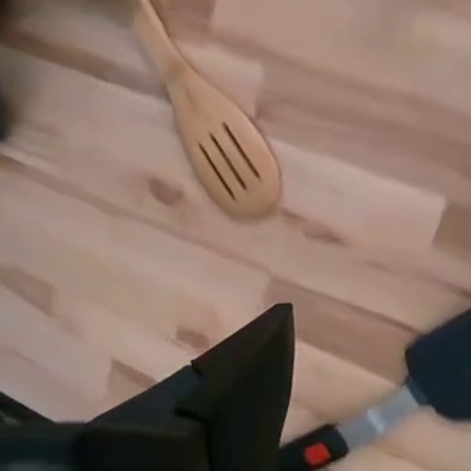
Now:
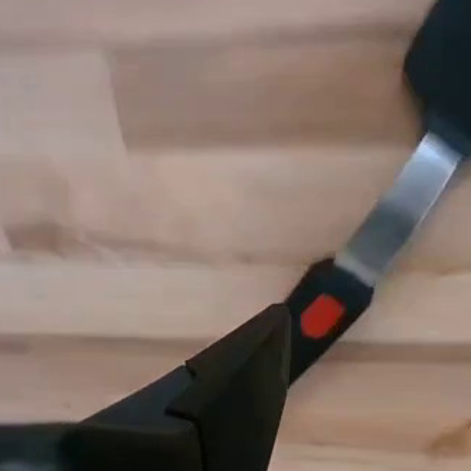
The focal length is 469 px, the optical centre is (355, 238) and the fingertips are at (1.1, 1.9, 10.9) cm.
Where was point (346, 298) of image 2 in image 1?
[333, 450]
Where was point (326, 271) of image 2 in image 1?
[329, 430]
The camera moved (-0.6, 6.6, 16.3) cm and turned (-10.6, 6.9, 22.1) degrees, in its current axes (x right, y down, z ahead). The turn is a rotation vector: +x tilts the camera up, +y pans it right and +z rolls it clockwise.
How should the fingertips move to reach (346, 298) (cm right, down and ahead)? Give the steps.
Match in image 1: (333, 450)
Lens distortion: small
Corrected for the turn = (333, 450) rotated by (10.6, -6.9, -22.1) degrees = (341, 358)
Parallax in y = 358 − 298 = 60 px
Pixels from centre = 358 − 238 = 120 px
Depth = (focal length × move down − pixels from centre × move ahead) / parallax = (469 × 6.6 − 120 × 16.3) / 60 = (3095.4 − 1956) / 60 = 1139.4 / 60 = 19.0 cm
Right of the camera = (x − centre x) × depth / focal length = (346 − 355) × 19.0 / 469 = -0.4 cm
Down from the camera = (y − centre y) × depth / focal length = (298 − 238) × 19.0 / 469 = 2.4 cm
From the fingertips = (right, down, depth) − fingertips = (-0.4, 2.4, 19.0) − (1.1, 1.9, 10.9) = (-1.5, 0.5, 8.1) cm
Between the fingers? no
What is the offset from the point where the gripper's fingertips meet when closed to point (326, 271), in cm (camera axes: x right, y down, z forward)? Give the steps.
Match in image 1: (329, 430)
Lens distortion: small
Corrected for the turn = (329, 430) rotated by (10.6, -6.9, -22.1) degrees = (331, 344)
Parallax in y = 344 − 271 = 73 px
Pixels from centre = 344 − 238 = 106 px
Depth = (focal length × move down − pixels from centre × move ahead) / parallax = (469 × 6.6 − 106 × 16.3) / 73 = (3095.4 − 1727.8) / 73 = 1367.6 / 73 = 18.7 cm
Right of the camera = (x − centre x) × depth / focal length = (326 − 355) × 18.7 / 469 = -1.2 cm
Down from the camera = (y − centre y) × depth / focal length = (271 − 238) × 18.7 / 469 = 1.3 cm
From the fingertips = (right, down, depth) − fingertips = (-1.2, 1.3, 18.7) − (1.1, 1.9, 10.9) = (-2.3, -0.6, 7.8) cm
Between the fingers? no
